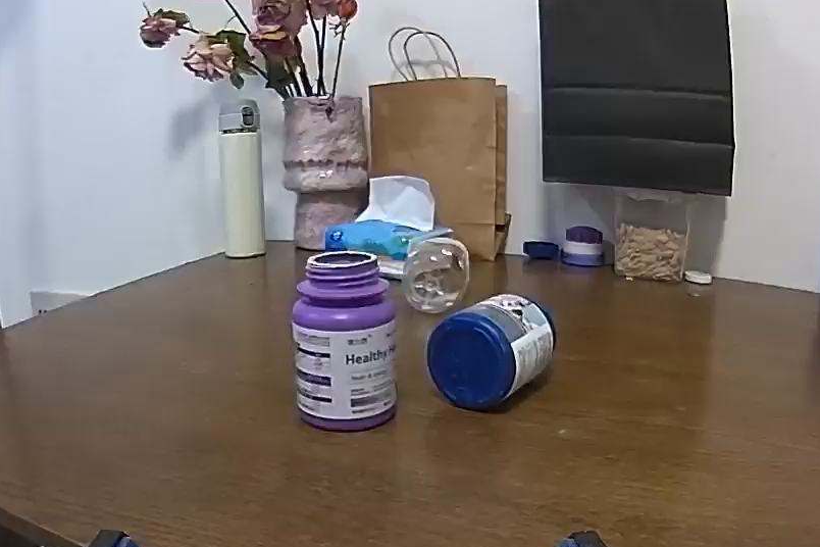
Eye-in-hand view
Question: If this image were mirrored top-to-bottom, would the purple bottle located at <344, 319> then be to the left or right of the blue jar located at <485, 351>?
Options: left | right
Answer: left

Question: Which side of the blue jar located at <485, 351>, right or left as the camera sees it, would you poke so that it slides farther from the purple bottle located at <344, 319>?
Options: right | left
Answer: left

